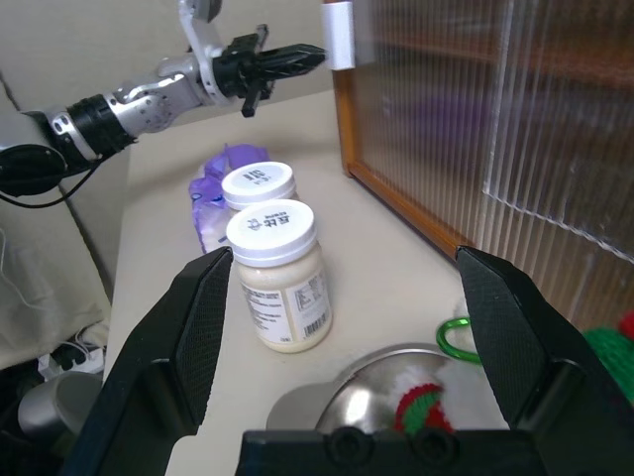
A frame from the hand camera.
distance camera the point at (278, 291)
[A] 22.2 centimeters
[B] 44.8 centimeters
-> A
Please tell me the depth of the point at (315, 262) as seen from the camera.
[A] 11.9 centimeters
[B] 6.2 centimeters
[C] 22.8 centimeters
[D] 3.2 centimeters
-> C
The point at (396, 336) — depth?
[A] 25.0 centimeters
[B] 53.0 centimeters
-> A
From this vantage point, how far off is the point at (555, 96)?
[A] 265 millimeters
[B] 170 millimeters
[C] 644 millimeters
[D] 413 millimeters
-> B
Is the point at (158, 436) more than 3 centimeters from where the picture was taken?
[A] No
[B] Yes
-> B
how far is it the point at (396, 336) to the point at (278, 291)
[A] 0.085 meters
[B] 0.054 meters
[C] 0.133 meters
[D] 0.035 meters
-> A
